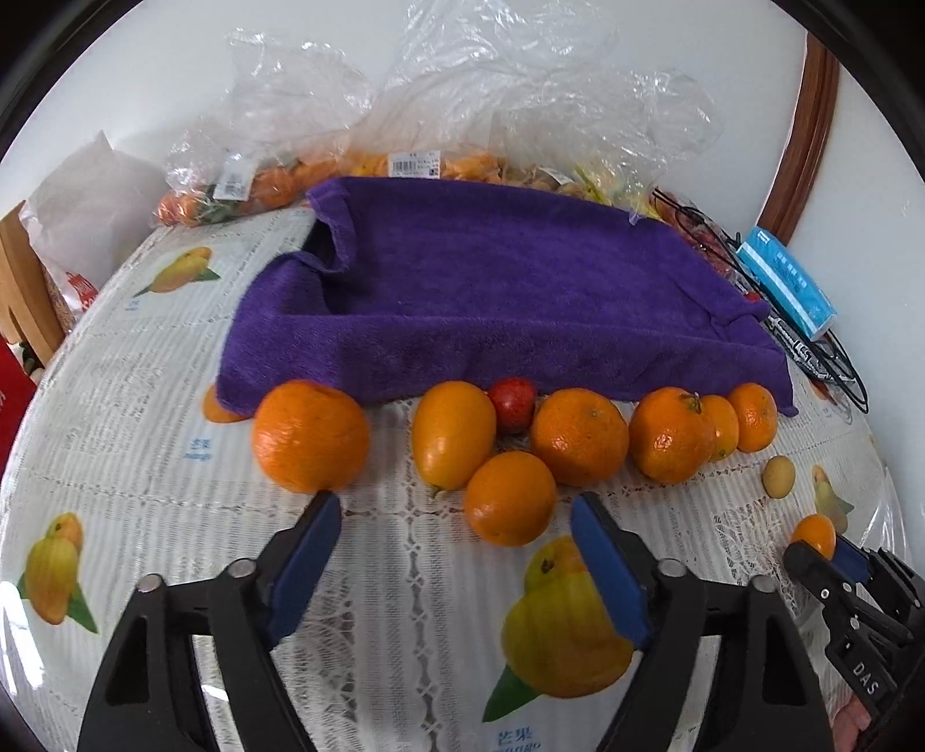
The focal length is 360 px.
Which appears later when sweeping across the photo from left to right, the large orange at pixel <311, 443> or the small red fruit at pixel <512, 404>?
the small red fruit
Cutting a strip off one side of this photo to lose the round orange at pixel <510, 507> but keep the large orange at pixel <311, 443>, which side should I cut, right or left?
right
